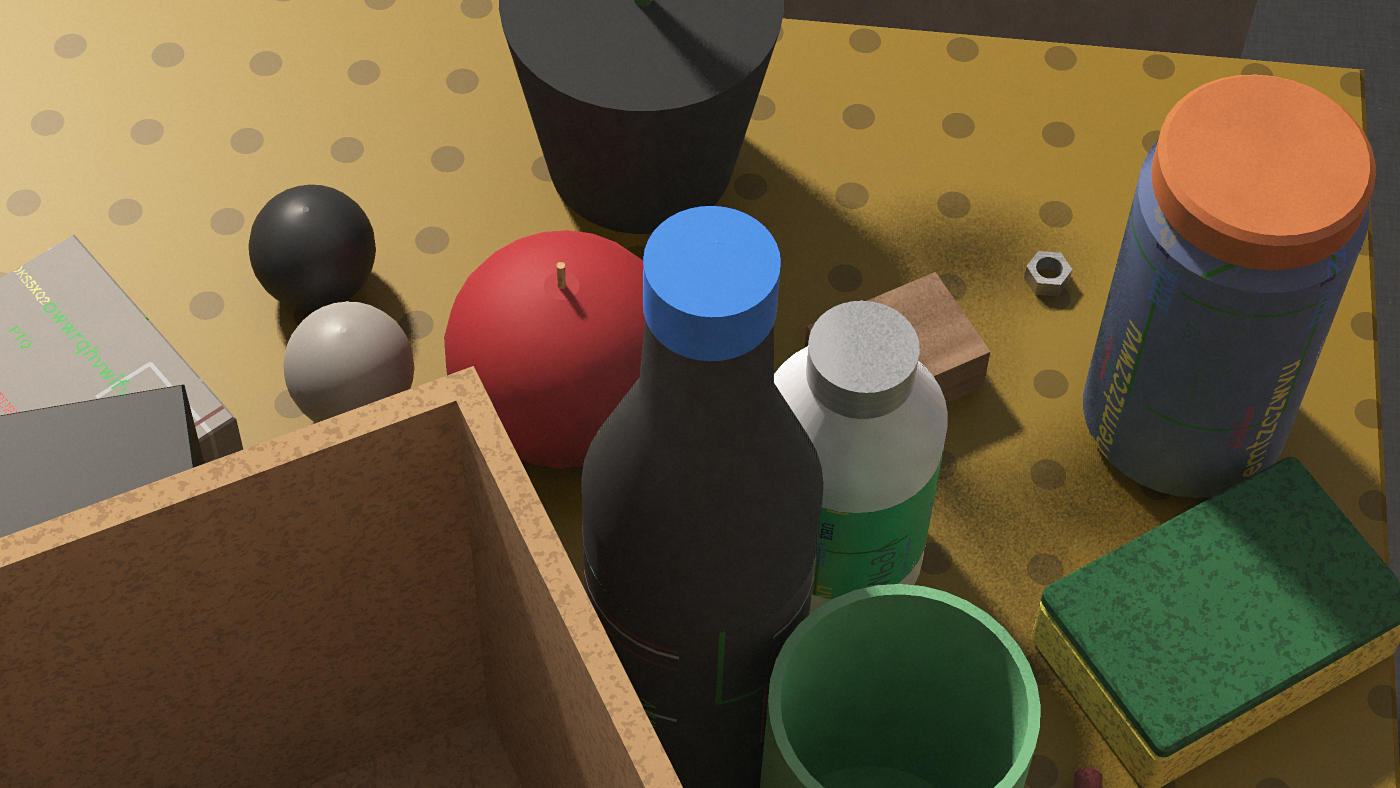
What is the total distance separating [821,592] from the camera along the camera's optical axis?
77.8 centimetres

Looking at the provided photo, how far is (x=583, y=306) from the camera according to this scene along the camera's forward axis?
2.538 feet

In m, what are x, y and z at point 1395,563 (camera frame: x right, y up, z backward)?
(0.431, -0.105, -1.647)

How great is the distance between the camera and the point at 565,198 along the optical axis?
87.3cm

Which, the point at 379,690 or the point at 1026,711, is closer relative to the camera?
the point at 1026,711

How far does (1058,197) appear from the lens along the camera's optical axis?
0.882m

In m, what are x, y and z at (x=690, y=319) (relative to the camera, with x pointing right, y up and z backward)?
(-0.002, 0.016, -0.573)

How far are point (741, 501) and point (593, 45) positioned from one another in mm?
230

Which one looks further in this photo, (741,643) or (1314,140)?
(1314,140)

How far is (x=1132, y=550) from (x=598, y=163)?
0.205 meters

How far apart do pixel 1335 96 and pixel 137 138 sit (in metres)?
0.406

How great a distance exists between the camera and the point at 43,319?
2.674ft

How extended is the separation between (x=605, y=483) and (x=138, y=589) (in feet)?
0.376

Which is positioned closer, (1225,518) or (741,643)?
(741,643)

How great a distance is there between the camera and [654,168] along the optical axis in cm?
83.0

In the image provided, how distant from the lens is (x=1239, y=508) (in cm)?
78.3

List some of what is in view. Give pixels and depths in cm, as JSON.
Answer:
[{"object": "ball", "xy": [312, 247], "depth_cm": 82.0}, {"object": "bottle", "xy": [868, 444], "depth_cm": 72.3}]

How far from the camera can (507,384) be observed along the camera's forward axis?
0.773 meters
